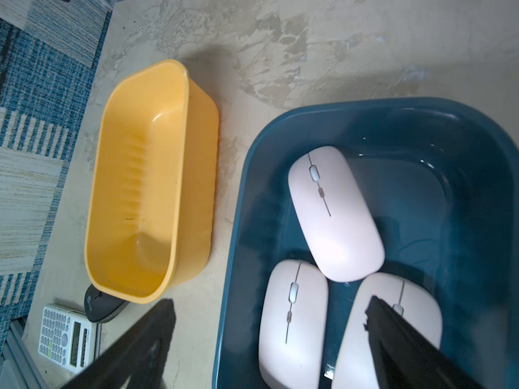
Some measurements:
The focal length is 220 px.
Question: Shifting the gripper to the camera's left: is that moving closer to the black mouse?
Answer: Yes.

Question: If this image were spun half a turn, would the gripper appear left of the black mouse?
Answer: Yes.

